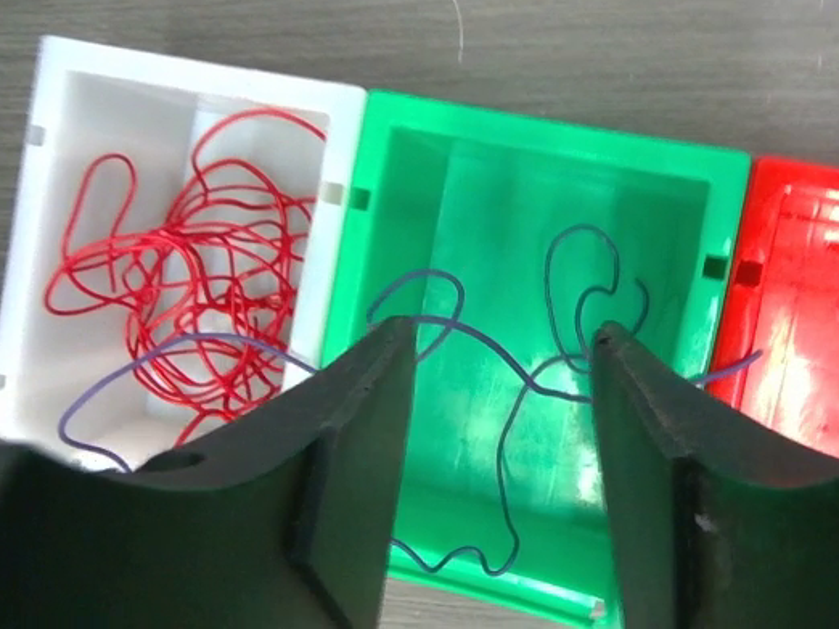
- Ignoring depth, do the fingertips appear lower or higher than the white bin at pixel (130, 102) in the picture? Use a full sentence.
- The fingertips are lower in the picture.
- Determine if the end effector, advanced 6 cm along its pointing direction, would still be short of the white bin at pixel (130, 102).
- Yep
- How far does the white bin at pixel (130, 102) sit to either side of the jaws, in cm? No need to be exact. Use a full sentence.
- The sideways correction needed to align the end effector with the white bin at pixel (130, 102) is 14 cm left.
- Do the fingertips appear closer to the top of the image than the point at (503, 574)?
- Yep.
